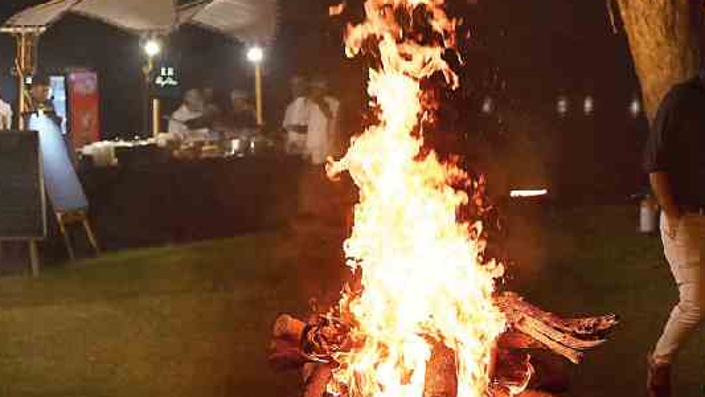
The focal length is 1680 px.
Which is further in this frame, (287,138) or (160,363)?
(287,138)

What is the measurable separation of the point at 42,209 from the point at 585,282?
583 cm

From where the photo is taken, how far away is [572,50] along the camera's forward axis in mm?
42067

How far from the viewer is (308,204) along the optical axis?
23.5 m

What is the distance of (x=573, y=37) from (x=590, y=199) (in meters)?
16.7

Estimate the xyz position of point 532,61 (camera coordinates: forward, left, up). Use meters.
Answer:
(42.45, -4.52, 3.44)

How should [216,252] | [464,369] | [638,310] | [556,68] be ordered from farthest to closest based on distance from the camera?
[556,68], [216,252], [638,310], [464,369]

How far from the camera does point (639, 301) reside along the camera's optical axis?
1384 cm

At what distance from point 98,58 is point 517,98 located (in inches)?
711

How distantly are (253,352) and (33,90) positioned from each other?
8629 mm

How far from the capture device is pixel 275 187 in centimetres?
2390

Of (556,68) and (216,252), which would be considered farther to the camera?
(556,68)

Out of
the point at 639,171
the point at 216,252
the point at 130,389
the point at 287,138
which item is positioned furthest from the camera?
the point at 639,171

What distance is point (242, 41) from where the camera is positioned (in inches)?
1168

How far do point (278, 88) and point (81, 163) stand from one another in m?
13.2

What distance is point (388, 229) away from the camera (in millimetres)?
7159

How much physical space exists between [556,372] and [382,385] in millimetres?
826

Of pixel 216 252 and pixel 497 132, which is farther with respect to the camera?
pixel 497 132

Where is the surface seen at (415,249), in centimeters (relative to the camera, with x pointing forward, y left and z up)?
(703, -26, -21)

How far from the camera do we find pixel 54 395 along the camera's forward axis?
32.9ft

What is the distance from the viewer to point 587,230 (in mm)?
20255

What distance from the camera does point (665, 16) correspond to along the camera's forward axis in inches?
845

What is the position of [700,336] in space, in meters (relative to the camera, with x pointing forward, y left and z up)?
(11.89, -2.45, -0.97)
